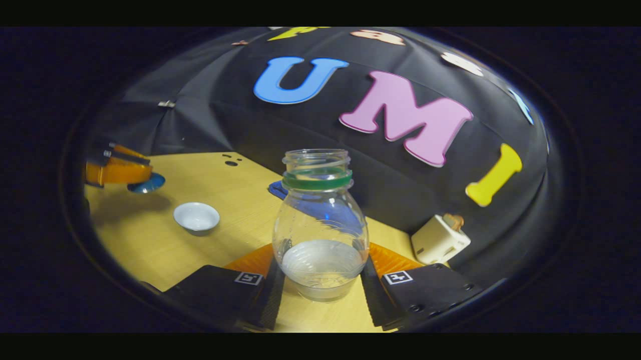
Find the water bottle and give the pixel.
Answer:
[320, 225]

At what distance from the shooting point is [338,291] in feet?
0.335

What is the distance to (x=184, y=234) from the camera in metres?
0.212

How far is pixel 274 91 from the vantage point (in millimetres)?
541

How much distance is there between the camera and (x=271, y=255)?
0.382ft

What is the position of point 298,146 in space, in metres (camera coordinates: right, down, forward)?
(-0.072, -0.224, 0.628)

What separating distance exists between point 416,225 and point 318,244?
0.647m

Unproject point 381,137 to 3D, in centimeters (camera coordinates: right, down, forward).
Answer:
(22.3, -22.5, 50.1)

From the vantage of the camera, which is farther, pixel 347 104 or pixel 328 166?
pixel 347 104

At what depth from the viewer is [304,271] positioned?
92mm

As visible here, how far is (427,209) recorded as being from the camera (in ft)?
1.731

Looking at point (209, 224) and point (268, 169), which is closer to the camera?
point (209, 224)

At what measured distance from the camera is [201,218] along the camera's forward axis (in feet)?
0.888

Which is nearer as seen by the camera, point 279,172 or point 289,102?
point 289,102

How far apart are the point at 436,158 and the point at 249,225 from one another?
0.609m

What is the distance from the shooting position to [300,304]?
0.647 ft

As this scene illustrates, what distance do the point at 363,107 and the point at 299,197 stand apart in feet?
1.790

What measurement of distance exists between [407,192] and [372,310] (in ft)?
1.844
